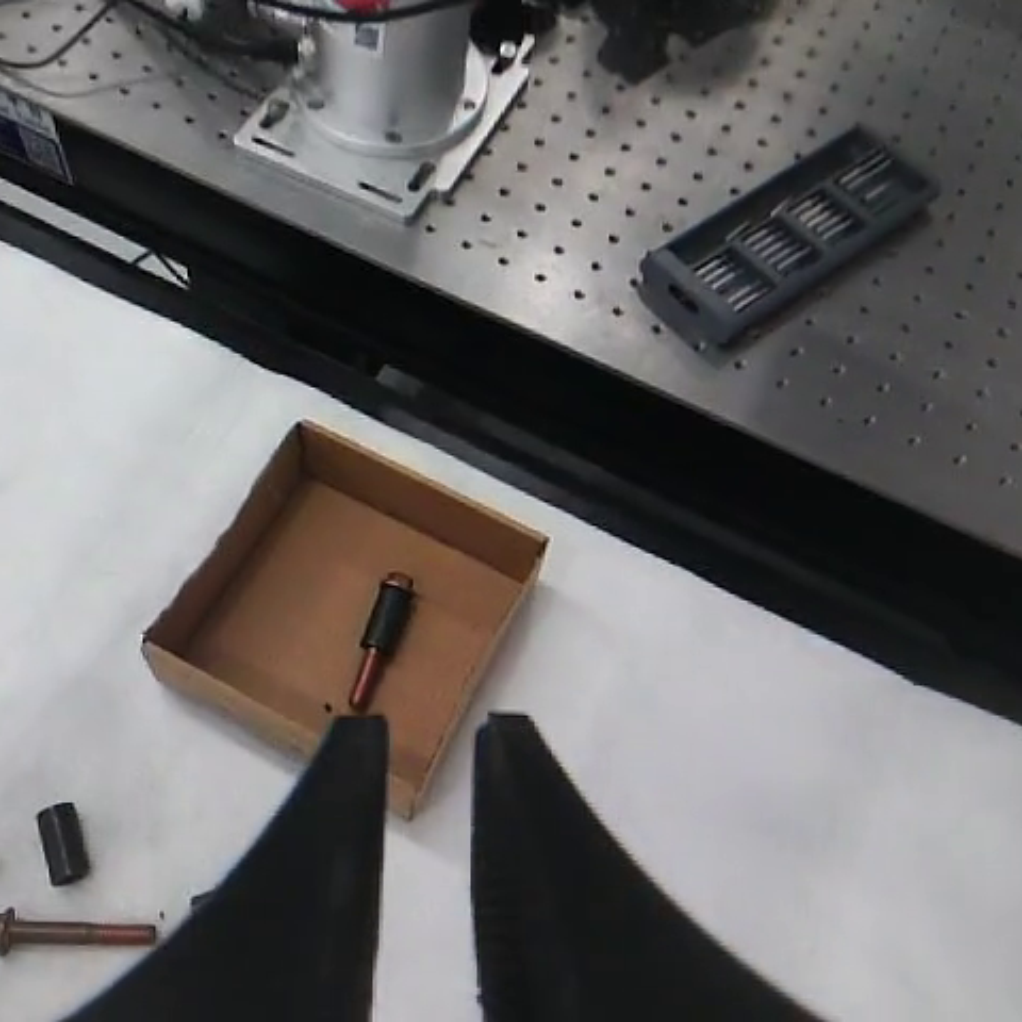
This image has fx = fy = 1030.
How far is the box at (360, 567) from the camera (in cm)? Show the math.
True size ≈ 15.2 cm
Edges: (271, 744), (410, 471)
Size in the image = √((410 − 271)² + (744 − 471)²) = 306 px
Depth = focal length × true size ÷ size in the image = 1030 × 15.2 ÷ 306 = 51.2 cm
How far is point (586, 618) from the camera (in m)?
0.556
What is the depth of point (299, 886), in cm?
7.9
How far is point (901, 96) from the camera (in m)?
0.672
